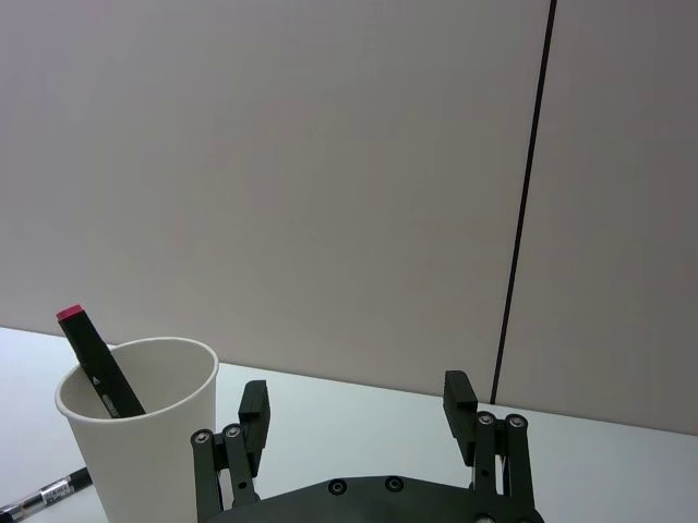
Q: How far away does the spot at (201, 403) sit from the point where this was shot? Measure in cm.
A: about 23.9 cm
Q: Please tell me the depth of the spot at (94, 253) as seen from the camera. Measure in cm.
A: about 47.9 cm
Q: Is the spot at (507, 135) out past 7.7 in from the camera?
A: yes
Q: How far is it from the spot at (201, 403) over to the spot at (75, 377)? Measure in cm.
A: about 8.5 cm
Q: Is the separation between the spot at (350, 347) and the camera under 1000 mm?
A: yes
